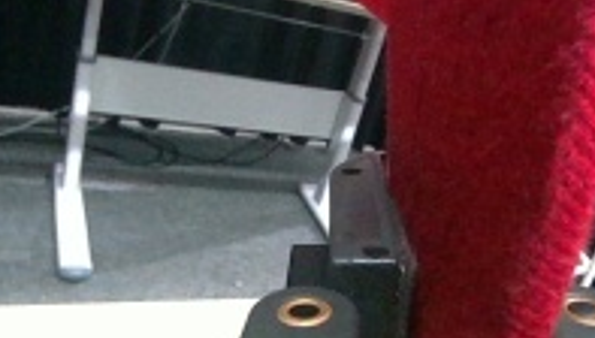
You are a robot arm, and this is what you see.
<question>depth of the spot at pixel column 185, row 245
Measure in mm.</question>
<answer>Around 1671 mm.</answer>
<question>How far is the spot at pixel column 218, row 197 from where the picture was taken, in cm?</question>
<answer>Around 194.3 cm.</answer>
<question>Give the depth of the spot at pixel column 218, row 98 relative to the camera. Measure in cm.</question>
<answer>Around 177.2 cm.</answer>
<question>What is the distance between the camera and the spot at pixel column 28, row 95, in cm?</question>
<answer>Around 201.9 cm.</answer>
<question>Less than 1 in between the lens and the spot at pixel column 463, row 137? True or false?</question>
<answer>False.</answer>
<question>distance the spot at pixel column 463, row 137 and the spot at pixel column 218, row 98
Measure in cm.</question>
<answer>Around 172.8 cm.</answer>
